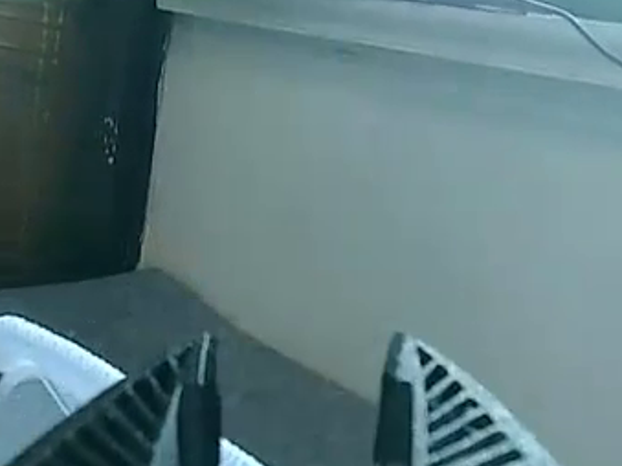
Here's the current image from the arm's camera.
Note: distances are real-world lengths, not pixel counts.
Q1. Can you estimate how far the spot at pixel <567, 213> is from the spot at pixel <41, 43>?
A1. 44 centimetres.

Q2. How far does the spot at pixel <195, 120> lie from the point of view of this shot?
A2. 64 centimetres.

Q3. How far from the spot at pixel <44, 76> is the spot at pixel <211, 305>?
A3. 23 centimetres.

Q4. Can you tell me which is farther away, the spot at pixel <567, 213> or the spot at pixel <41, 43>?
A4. The spot at pixel <41, 43>.

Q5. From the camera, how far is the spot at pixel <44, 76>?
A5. 67 centimetres.

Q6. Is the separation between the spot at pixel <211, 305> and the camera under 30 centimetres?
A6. No.

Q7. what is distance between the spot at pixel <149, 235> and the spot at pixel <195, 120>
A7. 12 centimetres.

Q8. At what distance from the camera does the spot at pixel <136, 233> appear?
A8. 74 centimetres.

